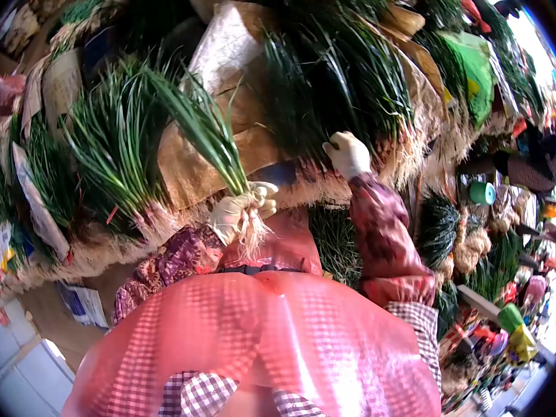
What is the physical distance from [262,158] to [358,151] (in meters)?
0.22

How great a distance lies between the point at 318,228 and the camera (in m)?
1.16

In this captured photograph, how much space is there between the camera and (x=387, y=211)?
0.34m

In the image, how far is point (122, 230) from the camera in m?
0.56

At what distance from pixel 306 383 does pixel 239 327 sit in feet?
0.28

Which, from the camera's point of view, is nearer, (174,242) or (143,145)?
(174,242)

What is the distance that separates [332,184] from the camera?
1.765 ft

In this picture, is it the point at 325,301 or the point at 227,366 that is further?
the point at 325,301

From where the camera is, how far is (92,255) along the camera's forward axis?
2.032 feet

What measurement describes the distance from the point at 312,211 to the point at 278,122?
69.1cm

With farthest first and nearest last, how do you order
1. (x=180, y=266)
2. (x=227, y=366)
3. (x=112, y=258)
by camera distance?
1. (x=112, y=258)
2. (x=180, y=266)
3. (x=227, y=366)

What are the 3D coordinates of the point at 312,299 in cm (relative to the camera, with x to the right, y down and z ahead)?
(4.0, 10.4, 22.6)

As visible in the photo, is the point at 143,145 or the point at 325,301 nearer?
the point at 325,301

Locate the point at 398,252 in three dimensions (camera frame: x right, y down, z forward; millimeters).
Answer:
(200, 73, 307)

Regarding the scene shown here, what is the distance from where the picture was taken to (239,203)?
35.1 centimetres

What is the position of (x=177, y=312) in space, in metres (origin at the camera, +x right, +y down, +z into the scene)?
(-0.111, 0.117, 0.200)

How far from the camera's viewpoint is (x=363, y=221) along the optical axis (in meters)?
0.36

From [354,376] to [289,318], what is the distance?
90 millimetres

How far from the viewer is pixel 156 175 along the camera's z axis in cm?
44.7

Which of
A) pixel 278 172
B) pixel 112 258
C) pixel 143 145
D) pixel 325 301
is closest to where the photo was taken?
pixel 325 301

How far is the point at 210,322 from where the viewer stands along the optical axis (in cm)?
18.8

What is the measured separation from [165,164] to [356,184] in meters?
0.43

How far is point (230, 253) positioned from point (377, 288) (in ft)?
0.94
